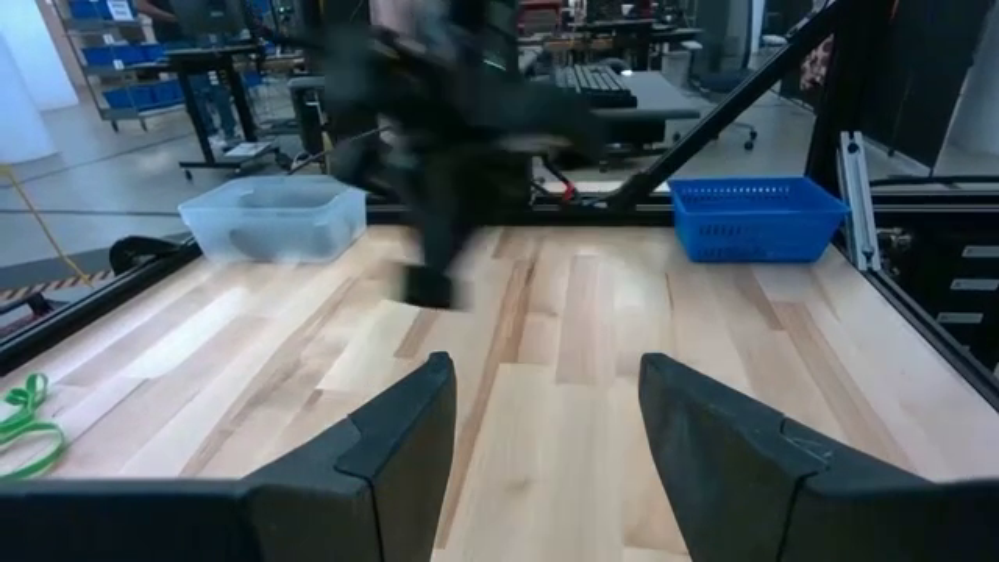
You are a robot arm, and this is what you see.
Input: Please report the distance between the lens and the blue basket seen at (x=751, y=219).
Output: Around 47.7 cm.
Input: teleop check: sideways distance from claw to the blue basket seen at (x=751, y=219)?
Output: Right: 22.3 cm.
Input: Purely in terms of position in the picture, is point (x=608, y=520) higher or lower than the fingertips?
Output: Lower.
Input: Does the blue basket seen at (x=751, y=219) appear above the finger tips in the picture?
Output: Yes.
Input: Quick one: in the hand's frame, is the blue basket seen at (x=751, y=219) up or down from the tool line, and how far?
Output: Down: 4.8 cm.
